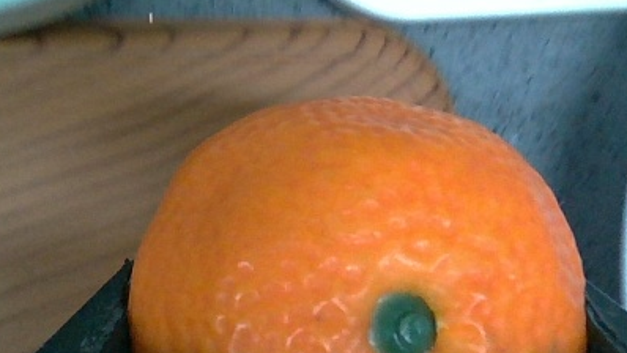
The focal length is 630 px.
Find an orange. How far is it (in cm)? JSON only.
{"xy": [356, 314], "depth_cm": 7.3}
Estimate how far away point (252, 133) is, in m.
0.09
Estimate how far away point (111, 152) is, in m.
0.16
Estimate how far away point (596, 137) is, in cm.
19.9
